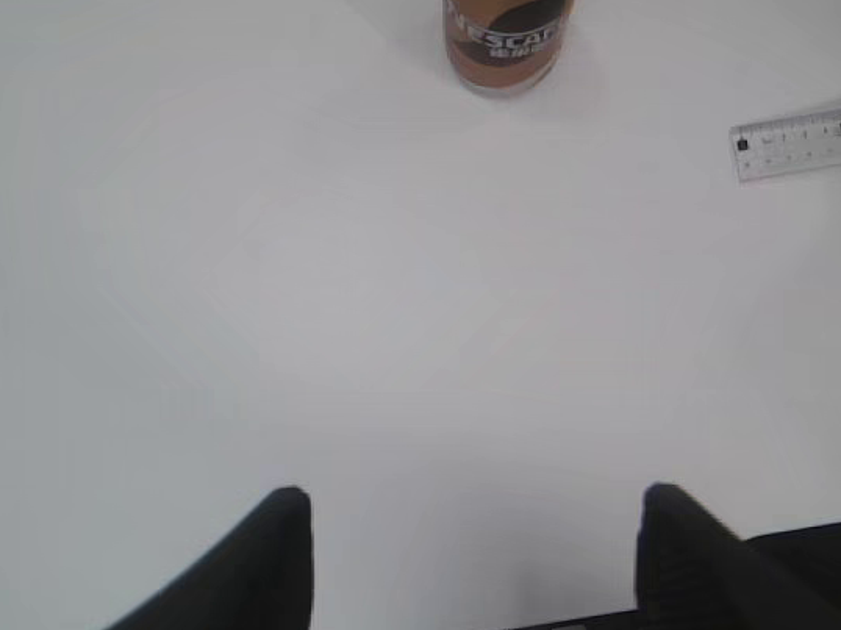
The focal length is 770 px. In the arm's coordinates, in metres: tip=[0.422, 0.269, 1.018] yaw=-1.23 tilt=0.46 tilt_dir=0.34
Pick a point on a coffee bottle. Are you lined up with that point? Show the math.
Coffee bottle: pixel (502, 32)
Spot straight below the gripper: (466, 451)
Offset right in the picture ~ 0.014 m
Offset up in the picture ~ 0.177 m
Picture right, in the arm's axes = (cos(yaw), sin(yaw)) = (cos(-1.23), sin(-1.23)) = (0.334, -0.942)
Picture up, in the arm's axes = (-sin(yaw), cos(yaw)) = (0.942, 0.334)
Move = offset right * picture right + offset up * picture up = 0.014 * (0.334, -0.942) + 0.177 * (0.942, 0.334) = (0.171, 0.046) m
Goal = tip + move = (0.422, 0.269) + (0.171, 0.046) = (0.593, 0.315) m
Distance to move = sqrt(0.171**2 + 0.046**2) = 0.177 m
Lined up (within 0.02 m)? 0.177 >= 0.02, so no
